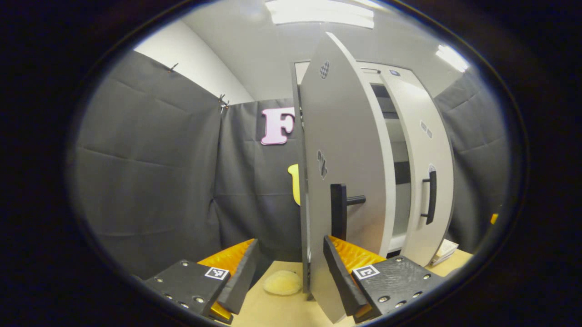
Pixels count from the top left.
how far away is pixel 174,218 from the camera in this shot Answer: 20.4 in.
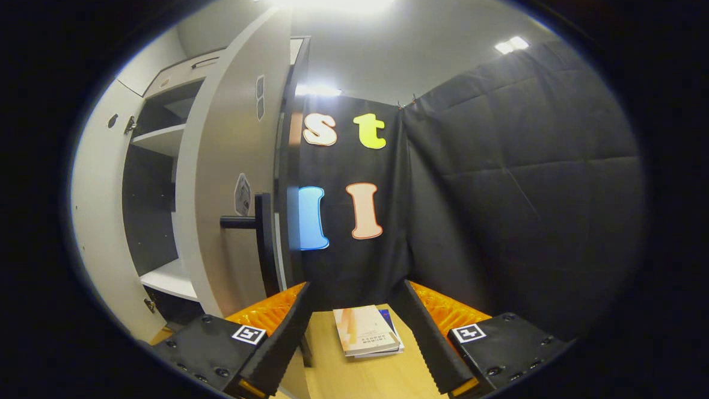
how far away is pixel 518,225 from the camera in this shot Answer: 19.3 in.
